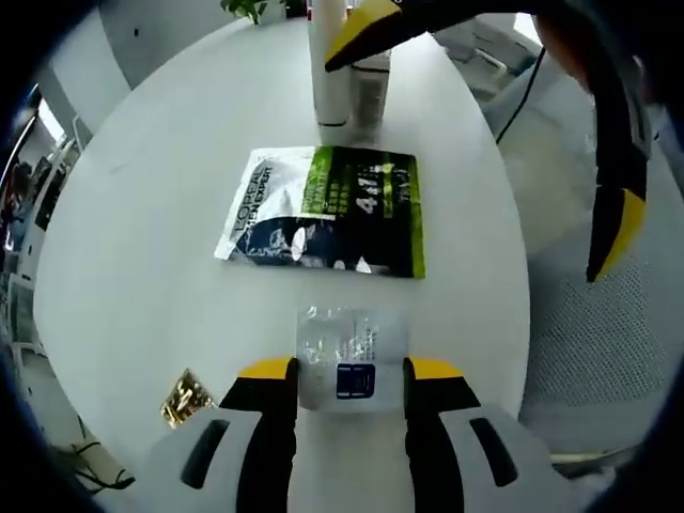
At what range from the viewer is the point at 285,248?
0.163m

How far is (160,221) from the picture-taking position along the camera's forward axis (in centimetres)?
17.4

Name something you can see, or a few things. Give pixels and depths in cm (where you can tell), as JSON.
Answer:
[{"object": "clear sachet", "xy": [351, 358]}, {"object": "green-and-blue sachet", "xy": [326, 211], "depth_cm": 17.2}]

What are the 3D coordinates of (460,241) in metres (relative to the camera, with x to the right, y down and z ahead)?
(0.092, -0.012, 0.168)

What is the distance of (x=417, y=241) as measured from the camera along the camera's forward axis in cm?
16.7

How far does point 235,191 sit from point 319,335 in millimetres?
146

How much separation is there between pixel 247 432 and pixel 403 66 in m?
0.463

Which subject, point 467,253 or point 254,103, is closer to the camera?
point 467,253

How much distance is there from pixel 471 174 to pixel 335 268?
16.6 centimetres

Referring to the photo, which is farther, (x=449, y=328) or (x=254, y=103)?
(x=254, y=103)

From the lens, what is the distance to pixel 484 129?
224mm

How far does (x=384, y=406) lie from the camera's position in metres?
0.111

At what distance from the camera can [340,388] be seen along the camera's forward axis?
0.372 feet

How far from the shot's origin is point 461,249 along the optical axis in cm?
16.6

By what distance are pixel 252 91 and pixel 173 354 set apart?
1.130 feet

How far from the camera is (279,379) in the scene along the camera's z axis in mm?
79

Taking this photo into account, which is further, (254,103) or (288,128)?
(254,103)

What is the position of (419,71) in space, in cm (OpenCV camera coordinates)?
(12.5, -31.7, 27.7)
